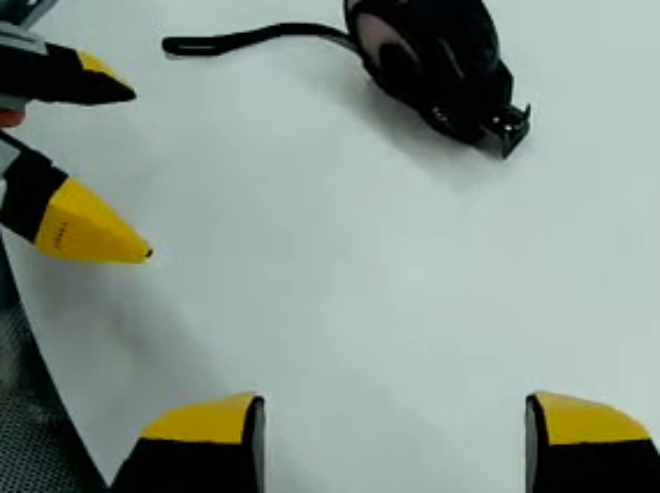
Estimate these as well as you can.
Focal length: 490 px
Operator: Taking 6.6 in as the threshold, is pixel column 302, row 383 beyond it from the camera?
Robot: yes
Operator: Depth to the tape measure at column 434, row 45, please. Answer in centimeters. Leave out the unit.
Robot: 20.1
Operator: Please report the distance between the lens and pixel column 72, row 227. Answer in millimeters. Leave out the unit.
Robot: 172
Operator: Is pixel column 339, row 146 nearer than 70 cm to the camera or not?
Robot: yes
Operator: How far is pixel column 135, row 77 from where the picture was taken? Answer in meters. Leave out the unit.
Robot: 0.356
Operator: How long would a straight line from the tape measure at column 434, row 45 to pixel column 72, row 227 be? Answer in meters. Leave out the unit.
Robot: 0.171
